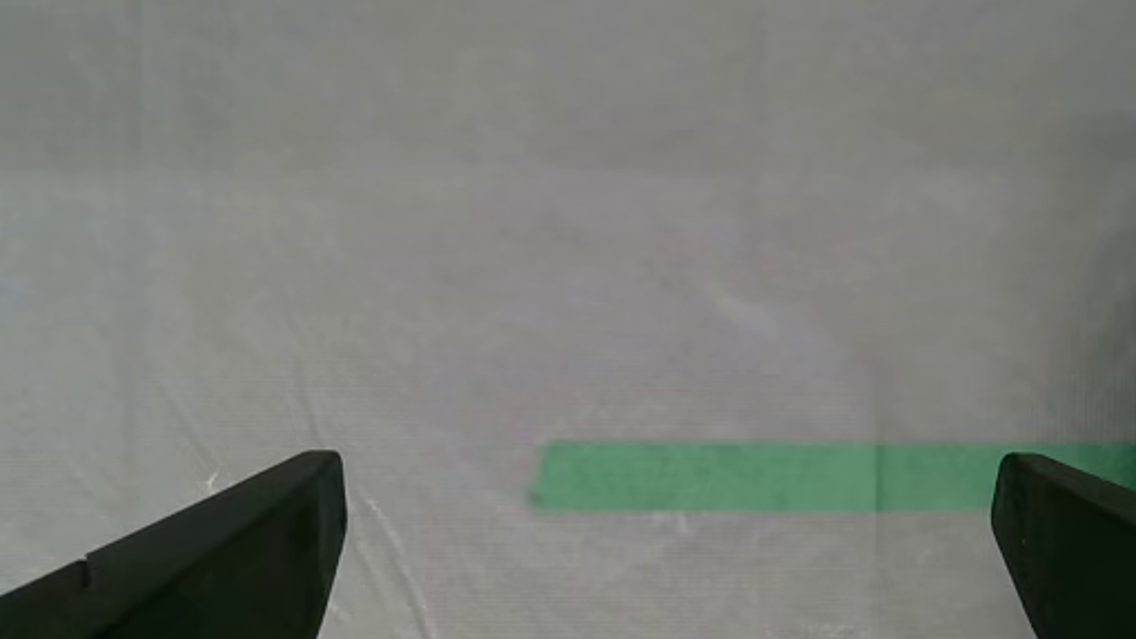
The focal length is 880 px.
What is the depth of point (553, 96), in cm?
24.2
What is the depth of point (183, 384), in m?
0.241
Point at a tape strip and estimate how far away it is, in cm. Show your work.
Position in the image: (615, 477)
Edge pixels: (843, 444), (843, 510)
Size in the image = 510 - 444 = 66 px
Physical size ≈ 1.9 cm
Depth = focal length · physical size / size in the image = 880 · 1.9 / 66 = 25.3 cm
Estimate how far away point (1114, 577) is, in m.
0.084
